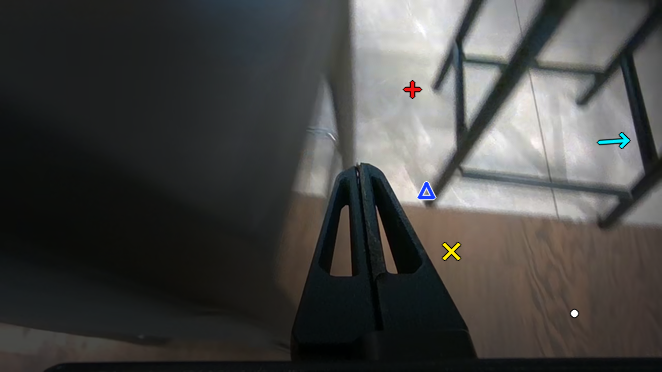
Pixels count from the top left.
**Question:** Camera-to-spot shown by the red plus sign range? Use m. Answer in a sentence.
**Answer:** The spot shown by the red plus sign lies at roughly 1.002 meters from the camera.

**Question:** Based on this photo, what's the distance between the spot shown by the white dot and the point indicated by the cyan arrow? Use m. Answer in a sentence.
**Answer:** Measured in 3D, the distance from the spot shown by the white dot to the point indicated by the cyan arrow is 0.512 meters.

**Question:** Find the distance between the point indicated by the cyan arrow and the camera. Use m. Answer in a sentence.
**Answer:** From the viewpoint of this photo, the point indicated by the cyan arrow is 0.875 meters away.

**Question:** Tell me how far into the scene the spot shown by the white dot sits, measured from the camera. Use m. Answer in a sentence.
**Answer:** In camera coordinates, the spot shown by the white dot has a depth of 0.689 meters.

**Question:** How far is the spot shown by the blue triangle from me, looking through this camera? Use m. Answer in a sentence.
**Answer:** Seen from the camera, the spot shown by the blue triangle lies at a depth of 0.844 meters.

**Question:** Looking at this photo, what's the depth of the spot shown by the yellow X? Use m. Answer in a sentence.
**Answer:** The image puts the spot shown by the yellow X at a depth of 0.768 meters.

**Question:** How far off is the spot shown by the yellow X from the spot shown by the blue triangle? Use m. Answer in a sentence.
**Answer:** The vector from the spot shown by the blue triangle to the spot shown by the yellow X has a length of 0.164 meters.

